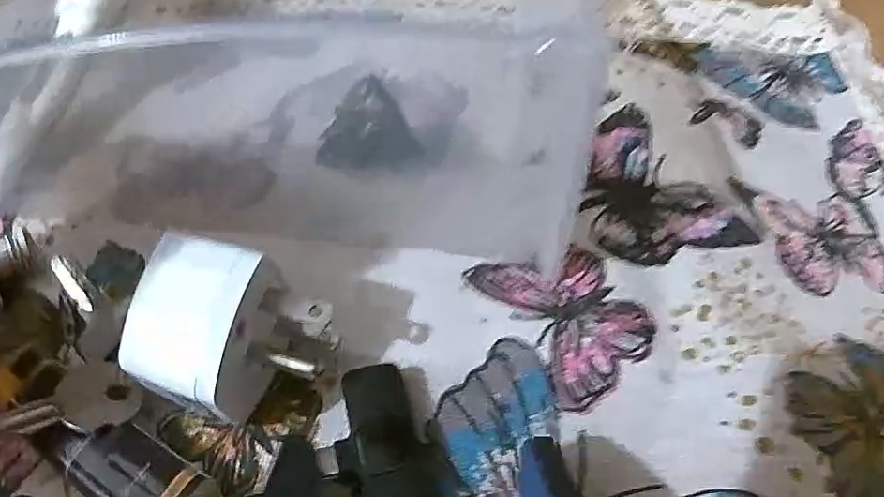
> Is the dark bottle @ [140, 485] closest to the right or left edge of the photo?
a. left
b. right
a
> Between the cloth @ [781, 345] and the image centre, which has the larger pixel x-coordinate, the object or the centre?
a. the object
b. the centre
a
